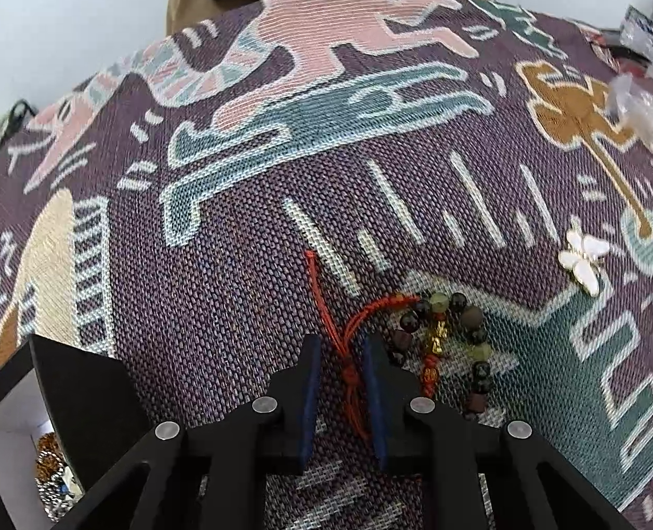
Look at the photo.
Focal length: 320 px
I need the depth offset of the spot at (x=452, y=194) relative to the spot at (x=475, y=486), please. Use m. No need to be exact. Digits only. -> 0.11
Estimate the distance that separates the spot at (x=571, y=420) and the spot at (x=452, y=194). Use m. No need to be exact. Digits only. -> 0.13
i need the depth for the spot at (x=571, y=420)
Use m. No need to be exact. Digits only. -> 0.10
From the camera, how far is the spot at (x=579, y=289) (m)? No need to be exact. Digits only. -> 0.13
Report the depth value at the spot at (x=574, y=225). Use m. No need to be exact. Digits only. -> 0.14
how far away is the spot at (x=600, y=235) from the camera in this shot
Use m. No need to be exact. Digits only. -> 0.14
